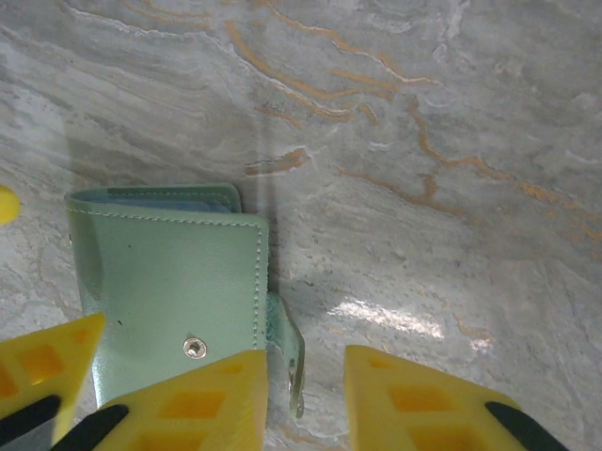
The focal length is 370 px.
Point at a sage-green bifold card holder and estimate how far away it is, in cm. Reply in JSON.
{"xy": [172, 258], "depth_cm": 12.9}
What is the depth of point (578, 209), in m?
0.11
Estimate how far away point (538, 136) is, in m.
0.11
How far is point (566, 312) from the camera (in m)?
0.12
